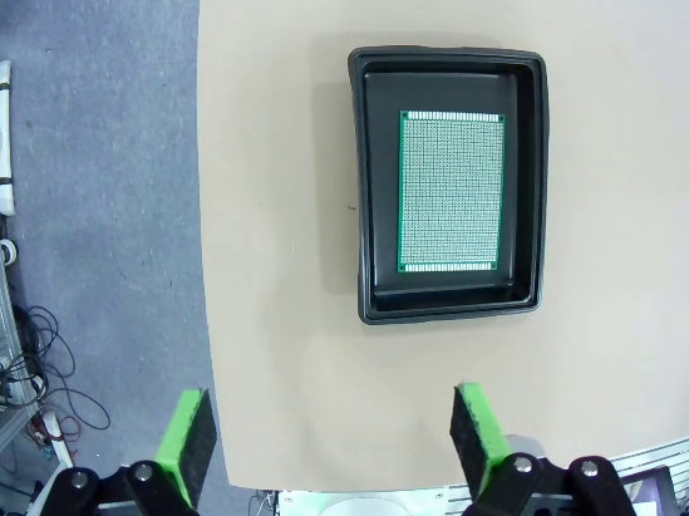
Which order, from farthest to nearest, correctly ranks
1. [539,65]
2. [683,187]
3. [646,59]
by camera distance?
[683,187] > [646,59] > [539,65]

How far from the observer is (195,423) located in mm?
118

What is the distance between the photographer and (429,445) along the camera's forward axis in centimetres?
39.2

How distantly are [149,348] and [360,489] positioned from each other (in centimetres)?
111.8

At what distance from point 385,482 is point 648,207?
355mm

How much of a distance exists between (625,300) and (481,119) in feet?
0.71

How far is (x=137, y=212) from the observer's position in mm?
1203

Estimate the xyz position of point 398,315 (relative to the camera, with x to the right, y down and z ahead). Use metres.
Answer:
(0.039, 0.042, 0.323)

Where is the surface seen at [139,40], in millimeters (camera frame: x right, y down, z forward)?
(-564, -603, 1065)

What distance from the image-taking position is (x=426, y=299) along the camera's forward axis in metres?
0.34

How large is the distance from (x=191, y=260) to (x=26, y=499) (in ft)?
5.33

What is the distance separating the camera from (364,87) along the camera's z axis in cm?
29.0

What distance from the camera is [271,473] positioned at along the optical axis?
394 millimetres

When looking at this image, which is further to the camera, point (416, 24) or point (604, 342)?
point (604, 342)

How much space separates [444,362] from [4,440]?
144.2cm

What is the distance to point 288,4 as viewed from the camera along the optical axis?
286 mm

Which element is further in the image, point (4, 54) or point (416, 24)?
point (4, 54)

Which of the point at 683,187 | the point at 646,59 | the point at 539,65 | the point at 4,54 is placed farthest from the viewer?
the point at 4,54

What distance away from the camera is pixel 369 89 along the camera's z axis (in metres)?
0.30

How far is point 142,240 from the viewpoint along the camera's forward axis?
1226 mm

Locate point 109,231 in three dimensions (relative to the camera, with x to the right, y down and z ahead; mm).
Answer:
(-693, -78, 1215)

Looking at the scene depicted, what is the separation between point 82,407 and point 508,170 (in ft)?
5.35

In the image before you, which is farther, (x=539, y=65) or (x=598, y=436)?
(x=598, y=436)
